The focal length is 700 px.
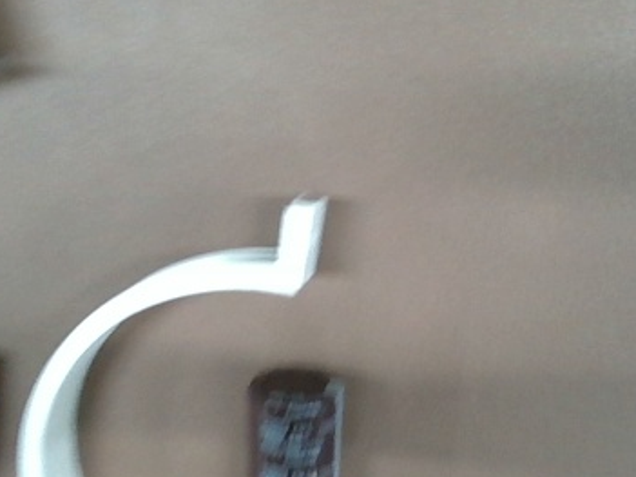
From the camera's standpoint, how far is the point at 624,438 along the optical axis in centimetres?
22.5

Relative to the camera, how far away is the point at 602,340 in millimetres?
219

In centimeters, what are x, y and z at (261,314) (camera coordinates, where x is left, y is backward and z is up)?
(1.9, -23.2, -2.5)

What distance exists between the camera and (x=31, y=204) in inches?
9.19

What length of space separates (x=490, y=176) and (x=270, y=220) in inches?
2.69

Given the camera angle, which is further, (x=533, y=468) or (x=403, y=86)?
(x=533, y=468)

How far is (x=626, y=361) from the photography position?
22.0cm

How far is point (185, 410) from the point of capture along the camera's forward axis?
243 mm

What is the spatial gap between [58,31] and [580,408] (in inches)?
7.99

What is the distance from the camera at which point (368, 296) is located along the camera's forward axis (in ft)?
0.741

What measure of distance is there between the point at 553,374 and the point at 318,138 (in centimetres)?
10.6

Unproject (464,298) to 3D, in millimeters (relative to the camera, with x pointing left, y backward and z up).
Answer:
(-46, -222, -19)

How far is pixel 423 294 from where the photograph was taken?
0.224m

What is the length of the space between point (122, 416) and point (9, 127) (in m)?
0.105

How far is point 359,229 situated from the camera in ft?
0.727

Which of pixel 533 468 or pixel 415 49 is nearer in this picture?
pixel 415 49
